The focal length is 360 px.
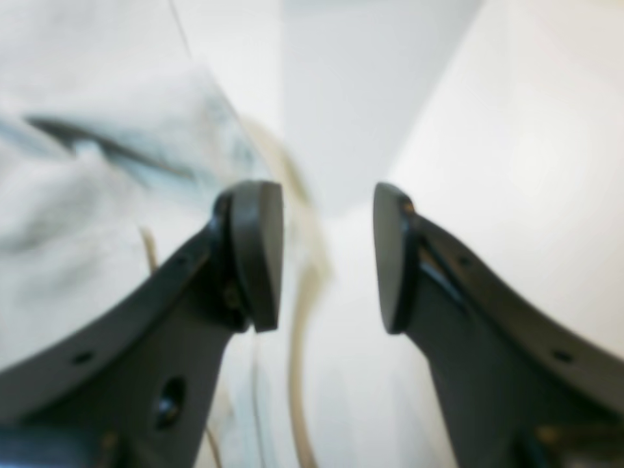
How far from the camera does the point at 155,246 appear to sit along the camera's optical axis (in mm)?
210

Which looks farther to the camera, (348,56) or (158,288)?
(348,56)

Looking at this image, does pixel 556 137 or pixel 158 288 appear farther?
pixel 556 137

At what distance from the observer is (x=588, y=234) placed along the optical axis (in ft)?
0.84

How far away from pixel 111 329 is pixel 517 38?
0.36 meters

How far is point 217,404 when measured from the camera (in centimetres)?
19.5

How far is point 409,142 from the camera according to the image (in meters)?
0.25

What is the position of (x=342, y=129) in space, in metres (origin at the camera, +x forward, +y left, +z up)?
(0.246, -0.021, 0.073)

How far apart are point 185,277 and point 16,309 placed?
0.575 feet

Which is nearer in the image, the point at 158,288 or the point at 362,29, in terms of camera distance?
the point at 158,288

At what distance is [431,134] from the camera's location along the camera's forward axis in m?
0.26

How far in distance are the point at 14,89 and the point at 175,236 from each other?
0.14 metres

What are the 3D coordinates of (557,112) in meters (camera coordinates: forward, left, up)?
(0.279, -0.199, 0.098)

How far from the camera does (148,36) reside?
0.24 metres

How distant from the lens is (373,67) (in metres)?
0.26

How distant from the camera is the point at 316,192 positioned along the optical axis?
0.23 metres

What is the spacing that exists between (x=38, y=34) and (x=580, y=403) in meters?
0.32

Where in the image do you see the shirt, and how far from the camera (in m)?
(39, 194), 0.209 m
